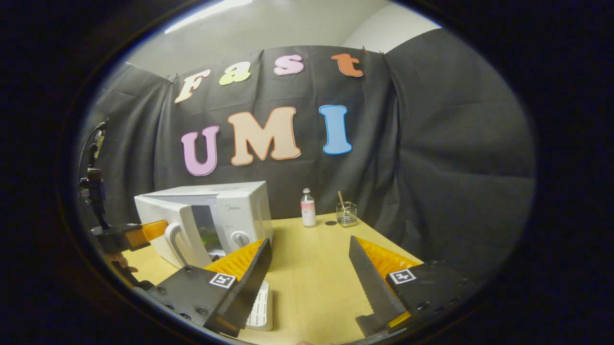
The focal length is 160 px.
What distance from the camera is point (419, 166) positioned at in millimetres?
652

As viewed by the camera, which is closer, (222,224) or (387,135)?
(222,224)

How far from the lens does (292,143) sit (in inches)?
28.98

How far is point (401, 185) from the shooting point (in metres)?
0.775

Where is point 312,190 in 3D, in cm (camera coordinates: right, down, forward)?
(2.3, 8.5, 77.3)

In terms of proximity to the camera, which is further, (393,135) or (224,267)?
(393,135)

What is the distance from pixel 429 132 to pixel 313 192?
0.691 meters

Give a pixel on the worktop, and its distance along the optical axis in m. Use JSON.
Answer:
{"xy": [312, 268], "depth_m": 0.350}

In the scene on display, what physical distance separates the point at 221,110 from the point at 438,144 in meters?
1.136

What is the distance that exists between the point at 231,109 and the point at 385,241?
38.68 inches

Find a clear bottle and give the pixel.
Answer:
[308, 207]

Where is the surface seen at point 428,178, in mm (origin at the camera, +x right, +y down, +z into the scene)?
(592, 11, 601)

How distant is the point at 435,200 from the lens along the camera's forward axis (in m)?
0.556

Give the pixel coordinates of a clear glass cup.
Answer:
(346, 213)

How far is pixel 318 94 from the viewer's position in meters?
0.730

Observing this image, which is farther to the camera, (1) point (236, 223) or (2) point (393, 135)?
(2) point (393, 135)

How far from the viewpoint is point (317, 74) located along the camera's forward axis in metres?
0.723

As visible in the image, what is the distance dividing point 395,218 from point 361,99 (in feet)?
2.674

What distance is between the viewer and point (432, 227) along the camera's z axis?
1.825 feet

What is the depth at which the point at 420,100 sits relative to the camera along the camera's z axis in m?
0.558

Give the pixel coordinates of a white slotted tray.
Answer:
[261,307]
